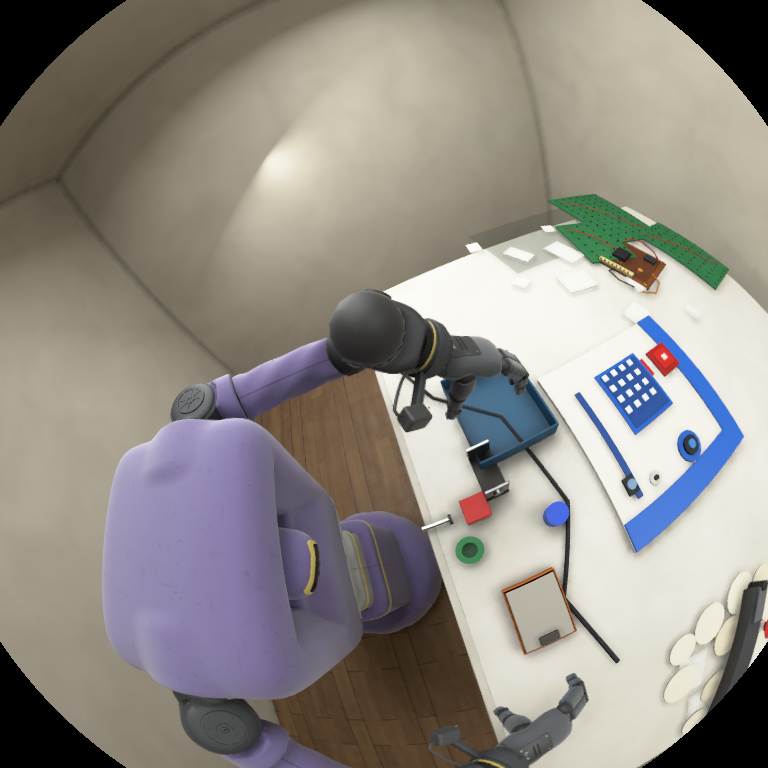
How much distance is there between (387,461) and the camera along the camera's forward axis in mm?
1419

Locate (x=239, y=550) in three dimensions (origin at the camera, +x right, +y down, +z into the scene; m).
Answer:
(-0.158, 0.182, 0.238)

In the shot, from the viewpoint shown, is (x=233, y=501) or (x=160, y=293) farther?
(x=160, y=293)

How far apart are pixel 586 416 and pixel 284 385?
1.991 feet

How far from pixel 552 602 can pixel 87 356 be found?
6.276ft

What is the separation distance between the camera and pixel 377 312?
0.736 ft

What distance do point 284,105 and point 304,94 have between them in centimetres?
12.1

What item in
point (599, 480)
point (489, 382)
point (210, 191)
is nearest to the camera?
point (599, 480)

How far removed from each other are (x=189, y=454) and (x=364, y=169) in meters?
1.66

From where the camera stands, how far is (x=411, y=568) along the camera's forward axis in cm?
89.9

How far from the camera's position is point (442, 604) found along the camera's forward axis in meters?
0.92

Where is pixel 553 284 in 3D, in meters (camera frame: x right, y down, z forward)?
(0.532, -0.312, 0.724)

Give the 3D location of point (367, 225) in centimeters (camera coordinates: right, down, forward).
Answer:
(-10.4, -99.7, 155.8)

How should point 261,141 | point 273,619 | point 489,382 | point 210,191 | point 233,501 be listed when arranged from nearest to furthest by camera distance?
point 273,619 → point 233,501 → point 489,382 → point 261,141 → point 210,191

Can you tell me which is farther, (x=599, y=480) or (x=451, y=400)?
(x=599, y=480)

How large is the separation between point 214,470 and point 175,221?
5.659 ft

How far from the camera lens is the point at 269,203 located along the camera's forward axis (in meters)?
1.29

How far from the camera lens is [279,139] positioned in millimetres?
1018

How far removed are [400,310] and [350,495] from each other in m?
1.31

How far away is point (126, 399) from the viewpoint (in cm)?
102.7

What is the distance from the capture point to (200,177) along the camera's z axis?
3.337 ft

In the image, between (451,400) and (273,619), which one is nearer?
(273,619)

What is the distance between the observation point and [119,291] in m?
1.11
